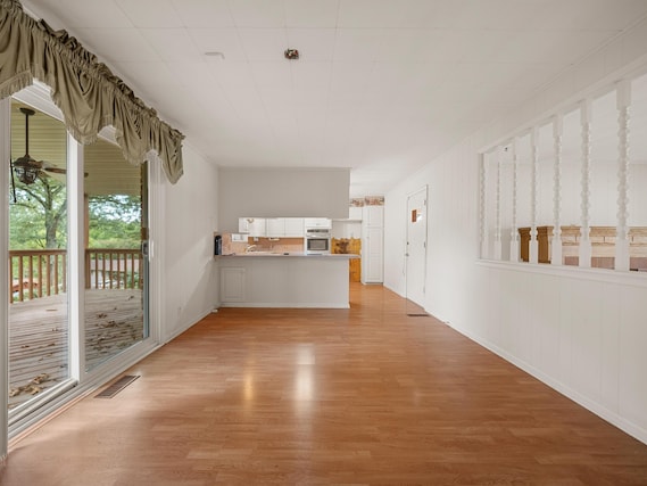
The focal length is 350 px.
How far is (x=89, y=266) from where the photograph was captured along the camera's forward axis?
203 inches

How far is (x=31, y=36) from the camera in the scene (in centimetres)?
198

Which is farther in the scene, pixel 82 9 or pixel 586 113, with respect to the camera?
pixel 586 113

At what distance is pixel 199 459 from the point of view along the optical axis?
80.1 inches

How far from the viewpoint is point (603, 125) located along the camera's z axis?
429 cm

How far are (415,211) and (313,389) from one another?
5359 mm

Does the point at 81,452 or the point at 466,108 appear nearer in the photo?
the point at 81,452

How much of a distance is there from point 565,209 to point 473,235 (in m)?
2.24

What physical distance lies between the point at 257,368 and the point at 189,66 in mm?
2870

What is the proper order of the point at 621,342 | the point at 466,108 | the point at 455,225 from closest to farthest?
the point at 621,342, the point at 466,108, the point at 455,225

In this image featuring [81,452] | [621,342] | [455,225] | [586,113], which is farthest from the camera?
[455,225]

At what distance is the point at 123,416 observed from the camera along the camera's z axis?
2517 mm

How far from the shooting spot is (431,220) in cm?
650

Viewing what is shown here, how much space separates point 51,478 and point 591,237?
6.69 metres

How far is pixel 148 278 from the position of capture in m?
4.10

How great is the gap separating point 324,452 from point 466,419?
112cm

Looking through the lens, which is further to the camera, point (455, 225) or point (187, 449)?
point (455, 225)

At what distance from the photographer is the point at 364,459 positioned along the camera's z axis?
205 centimetres

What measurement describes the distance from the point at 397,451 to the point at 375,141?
4.12 metres

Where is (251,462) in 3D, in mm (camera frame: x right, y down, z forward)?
(-418, 1278, 2009)

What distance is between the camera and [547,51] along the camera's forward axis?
274 cm

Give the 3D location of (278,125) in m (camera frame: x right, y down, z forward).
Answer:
(-0.59, -1.50, 4.43)

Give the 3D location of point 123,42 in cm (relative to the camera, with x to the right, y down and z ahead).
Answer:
(-151, -151, 258)
